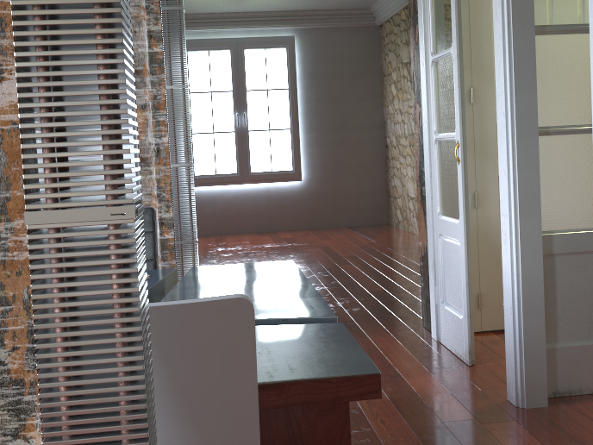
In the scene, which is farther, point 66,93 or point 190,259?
point 190,259

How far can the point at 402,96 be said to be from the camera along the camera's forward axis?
962cm

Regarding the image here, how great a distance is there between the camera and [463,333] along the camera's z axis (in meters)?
3.94

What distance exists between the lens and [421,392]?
11.6 feet

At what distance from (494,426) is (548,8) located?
1.76 m

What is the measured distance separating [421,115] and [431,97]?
0.90 feet

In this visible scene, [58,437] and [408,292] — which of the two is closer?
[58,437]

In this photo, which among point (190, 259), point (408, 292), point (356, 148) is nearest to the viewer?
point (190, 259)

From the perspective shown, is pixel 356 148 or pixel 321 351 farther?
pixel 356 148

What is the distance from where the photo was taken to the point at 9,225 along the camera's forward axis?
0.82 meters

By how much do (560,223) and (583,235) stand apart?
0.11 metres

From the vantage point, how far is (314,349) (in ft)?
6.09

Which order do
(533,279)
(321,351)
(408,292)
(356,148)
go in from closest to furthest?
(321,351)
(533,279)
(408,292)
(356,148)

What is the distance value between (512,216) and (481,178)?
127 cm

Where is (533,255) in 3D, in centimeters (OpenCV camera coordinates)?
(99, 14, 319)

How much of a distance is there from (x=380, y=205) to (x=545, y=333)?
758 centimetres

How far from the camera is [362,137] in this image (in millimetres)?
10660

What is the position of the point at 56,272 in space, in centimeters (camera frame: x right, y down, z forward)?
(-25, 5, 82)

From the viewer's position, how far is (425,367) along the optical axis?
3905mm

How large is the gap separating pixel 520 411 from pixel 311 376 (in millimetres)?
1873

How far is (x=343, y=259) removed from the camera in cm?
773

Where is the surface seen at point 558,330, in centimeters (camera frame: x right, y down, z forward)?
(115, 47, 336)

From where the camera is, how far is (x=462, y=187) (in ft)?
12.5
